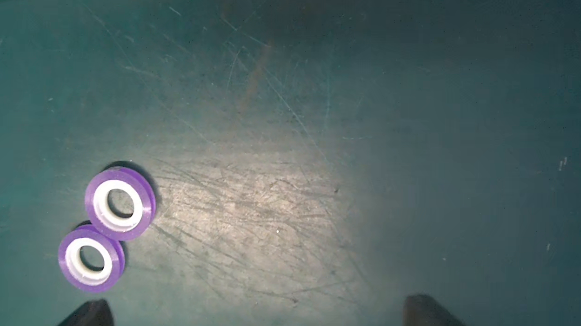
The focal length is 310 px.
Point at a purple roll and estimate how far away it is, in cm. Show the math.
Pixel: (119, 227)
Edge pixels: (94, 177), (146, 229)
Apparent size = √((146 - 94)² + (229 - 177)²) = 74 px
Real size ≈ 5.4 cm
Distance from the camera = focal length · real size / apparent size = 310 · 5.4 / 74 = 22.6 cm
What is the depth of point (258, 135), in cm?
22.3
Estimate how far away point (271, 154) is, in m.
0.225
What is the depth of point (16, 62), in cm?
23.2
